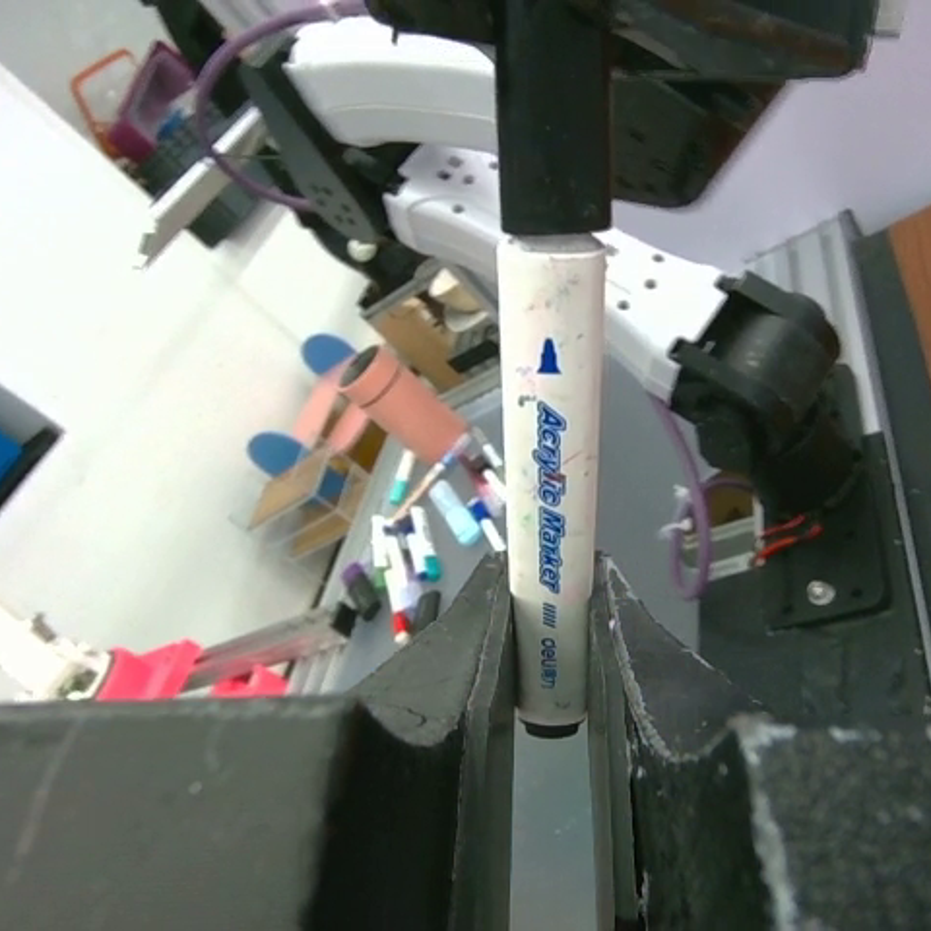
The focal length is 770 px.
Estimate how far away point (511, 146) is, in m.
0.082
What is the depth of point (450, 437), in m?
0.815
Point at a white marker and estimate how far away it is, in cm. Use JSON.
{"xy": [551, 276], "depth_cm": 8.7}
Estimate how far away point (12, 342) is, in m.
2.036
